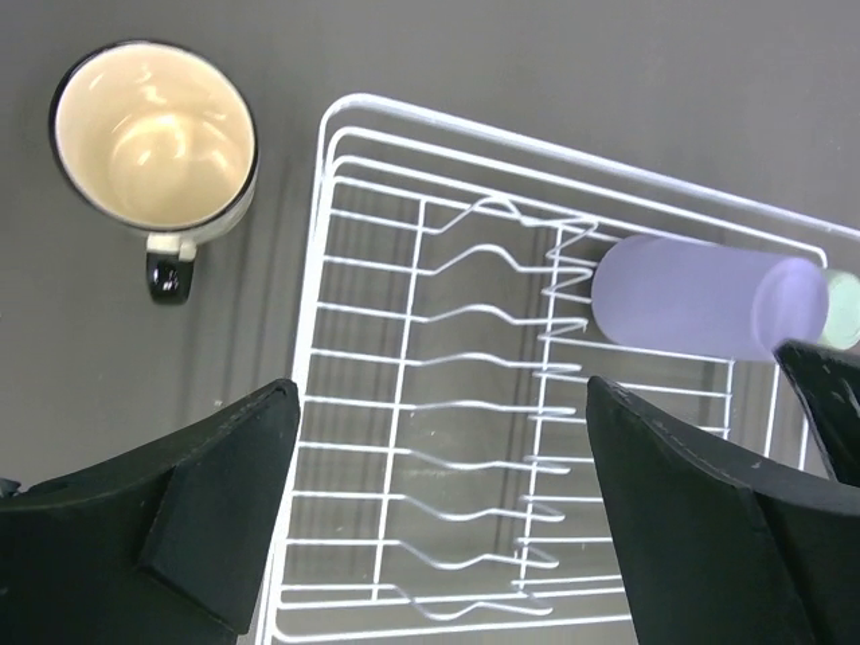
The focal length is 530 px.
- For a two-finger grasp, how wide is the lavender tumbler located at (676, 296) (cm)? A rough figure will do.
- I'd say 7cm.
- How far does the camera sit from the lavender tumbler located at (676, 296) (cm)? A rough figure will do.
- Estimated at 33cm.
